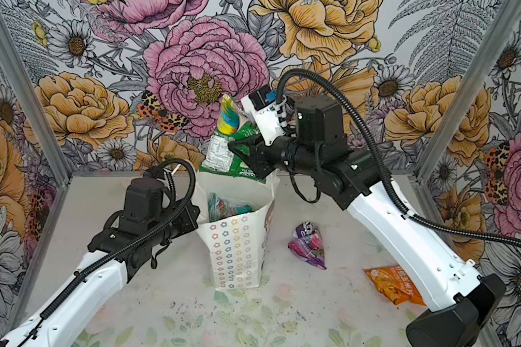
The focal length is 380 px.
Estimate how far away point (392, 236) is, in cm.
50.9
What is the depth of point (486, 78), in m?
0.979
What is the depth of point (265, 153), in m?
0.642
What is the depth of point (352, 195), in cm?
52.7
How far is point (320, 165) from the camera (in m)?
0.549
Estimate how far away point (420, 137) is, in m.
1.180
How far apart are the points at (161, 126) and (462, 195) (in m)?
0.900
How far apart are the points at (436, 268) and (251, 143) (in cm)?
34.3
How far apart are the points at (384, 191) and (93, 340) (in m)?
0.732
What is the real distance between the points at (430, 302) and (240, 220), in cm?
39.7
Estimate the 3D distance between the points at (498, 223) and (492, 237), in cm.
58.5
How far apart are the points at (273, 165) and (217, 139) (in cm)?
12.7
